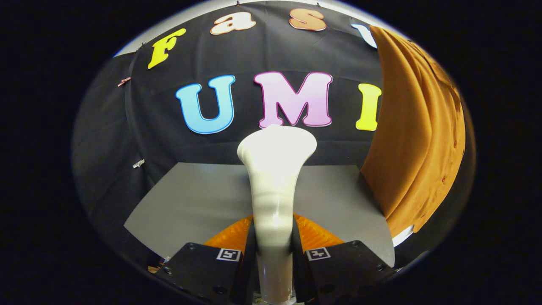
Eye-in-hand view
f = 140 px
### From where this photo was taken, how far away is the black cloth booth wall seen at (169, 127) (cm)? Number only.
62.1

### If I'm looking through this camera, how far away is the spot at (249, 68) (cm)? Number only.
49.2

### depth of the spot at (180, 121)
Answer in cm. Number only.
61.0

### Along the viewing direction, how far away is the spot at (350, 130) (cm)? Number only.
66.1

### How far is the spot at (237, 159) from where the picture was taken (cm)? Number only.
74.9

